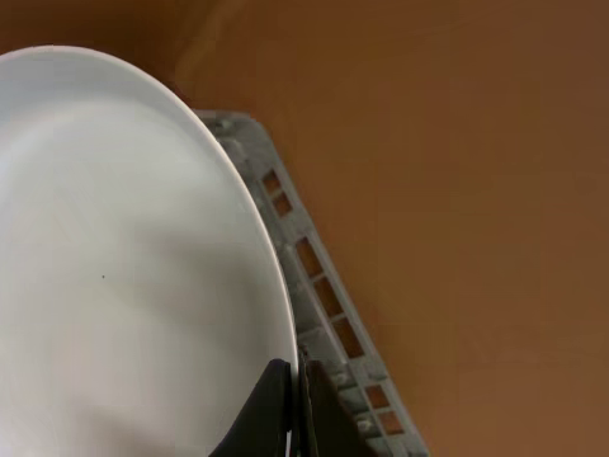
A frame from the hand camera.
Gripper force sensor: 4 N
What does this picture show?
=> A close view of a large, round white object beside a grey plastic rack or crate with rectangular openings, on a brown surface, with dark gripper tips at the bottom edge.
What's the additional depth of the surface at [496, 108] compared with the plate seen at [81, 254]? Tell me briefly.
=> Roughly 22.4 cm.
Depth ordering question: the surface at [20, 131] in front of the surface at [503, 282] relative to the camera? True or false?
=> true
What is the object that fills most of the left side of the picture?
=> It is a smooth, round white object that looks like a plate.
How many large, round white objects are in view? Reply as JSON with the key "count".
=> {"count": 1}
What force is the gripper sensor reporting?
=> 4 N
